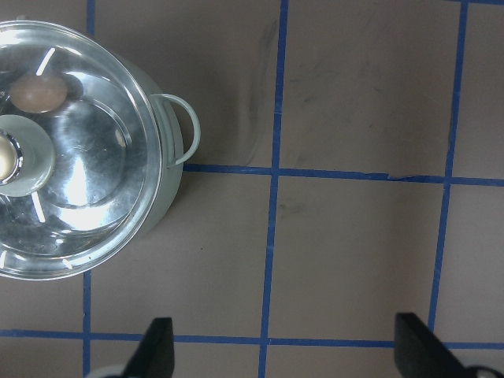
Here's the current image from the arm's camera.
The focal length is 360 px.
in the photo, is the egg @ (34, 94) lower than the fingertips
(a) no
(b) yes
(a) no
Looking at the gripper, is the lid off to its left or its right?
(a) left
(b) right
(a) left
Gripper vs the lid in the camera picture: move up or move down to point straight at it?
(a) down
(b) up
(b) up
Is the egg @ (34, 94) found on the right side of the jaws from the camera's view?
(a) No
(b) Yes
(a) No
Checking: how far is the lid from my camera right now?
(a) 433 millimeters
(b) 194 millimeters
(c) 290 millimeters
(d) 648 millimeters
(a) 433 millimeters
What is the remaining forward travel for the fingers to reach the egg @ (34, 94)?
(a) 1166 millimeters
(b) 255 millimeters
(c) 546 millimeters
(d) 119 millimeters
(b) 255 millimeters
